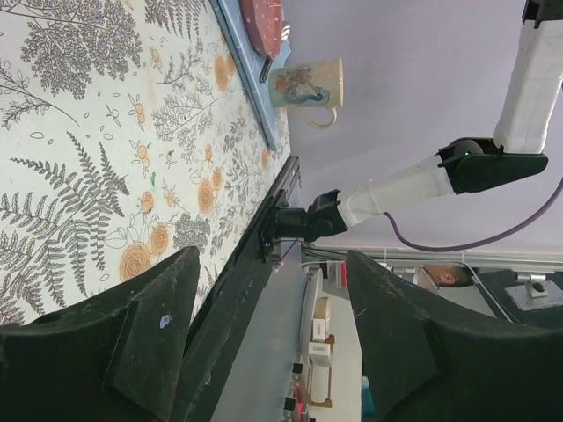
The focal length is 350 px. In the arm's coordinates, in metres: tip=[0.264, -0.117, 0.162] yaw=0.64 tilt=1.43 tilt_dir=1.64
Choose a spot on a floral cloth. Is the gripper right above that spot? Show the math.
Floral cloth: pixel (137, 158)
Spot straight below the gripper: (10, 253)
Error right in the picture: about 0.101 m
Error up in the picture: about 0.079 m
Picture right, in the arm's axes = (cos(yaw), sin(yaw)) = (cos(0.64), sin(0.64)) = (0.802, 0.597)
Picture up, in the arm's axes = (-sin(yaw), cos(yaw)) = (-0.597, 0.802)
Move = error right * picture right + error up * picture up = 0.101 * (0.802, 0.597) + 0.079 * (-0.597, 0.802) = (0.034, 0.124) m
Goal = tip + move = (0.264, -0.117) + (0.034, 0.124) = (0.298, 0.007) m
Distance to move = sqrt(0.034^2 + 0.124^2) = 0.129 m
Lined up (within 0.02 m)? 0.129 >= 0.02, so no
